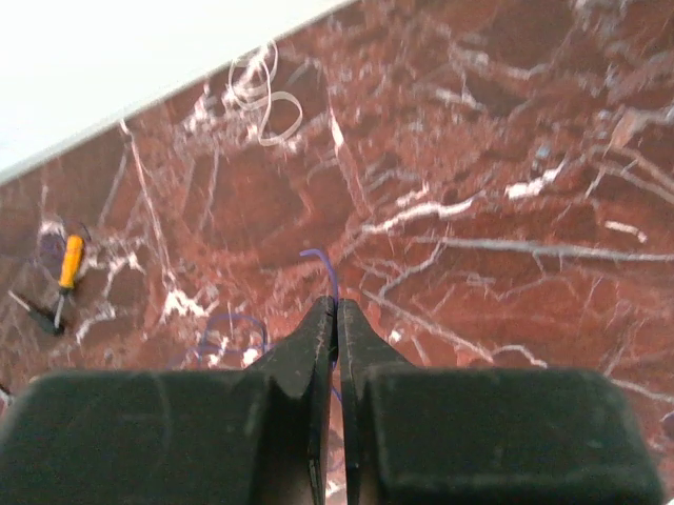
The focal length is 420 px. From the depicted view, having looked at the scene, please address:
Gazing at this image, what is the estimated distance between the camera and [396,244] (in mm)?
416

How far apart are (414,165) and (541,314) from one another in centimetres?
18.5

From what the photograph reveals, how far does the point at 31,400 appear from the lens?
37mm

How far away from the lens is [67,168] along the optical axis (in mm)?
644

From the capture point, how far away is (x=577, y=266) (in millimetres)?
349

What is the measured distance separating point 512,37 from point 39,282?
2.370 ft

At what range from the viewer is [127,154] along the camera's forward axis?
593 mm

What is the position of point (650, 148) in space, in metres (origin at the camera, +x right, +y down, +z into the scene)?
(0.258, -0.089, 0.339)

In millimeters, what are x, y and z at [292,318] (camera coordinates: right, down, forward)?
(-52, 68, 451)

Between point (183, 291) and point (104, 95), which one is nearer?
point (183, 291)

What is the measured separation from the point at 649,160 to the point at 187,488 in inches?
16.49

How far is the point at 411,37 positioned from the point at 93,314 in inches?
21.55

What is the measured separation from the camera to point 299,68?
0.492m

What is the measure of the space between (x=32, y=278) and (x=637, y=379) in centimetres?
79.0

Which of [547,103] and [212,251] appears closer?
[547,103]

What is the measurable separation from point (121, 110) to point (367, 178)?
416 mm

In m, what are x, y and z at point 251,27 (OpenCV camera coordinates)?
(-0.113, -0.291, 0.524)

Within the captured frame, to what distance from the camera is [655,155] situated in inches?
13.28

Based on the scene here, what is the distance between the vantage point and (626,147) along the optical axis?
34.6cm

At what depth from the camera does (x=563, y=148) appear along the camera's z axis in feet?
1.199

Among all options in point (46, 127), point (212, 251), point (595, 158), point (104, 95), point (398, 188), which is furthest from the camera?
point (46, 127)

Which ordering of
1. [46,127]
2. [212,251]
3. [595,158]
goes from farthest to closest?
[46,127], [212,251], [595,158]

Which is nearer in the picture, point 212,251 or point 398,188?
point 398,188
